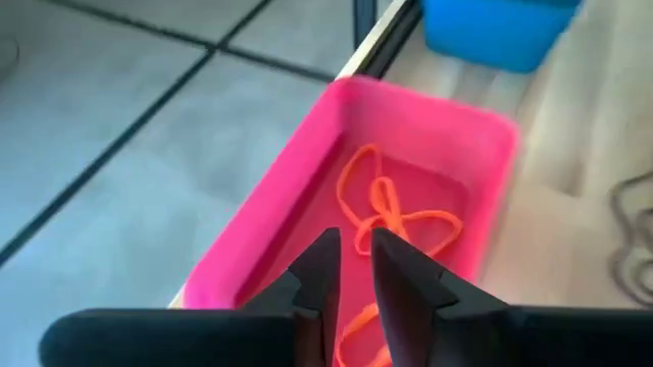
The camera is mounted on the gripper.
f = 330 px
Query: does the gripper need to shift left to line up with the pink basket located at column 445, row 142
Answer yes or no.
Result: no
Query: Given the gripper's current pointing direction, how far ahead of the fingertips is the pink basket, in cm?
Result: 13.5
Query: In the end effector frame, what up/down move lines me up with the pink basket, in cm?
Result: 0.5 up
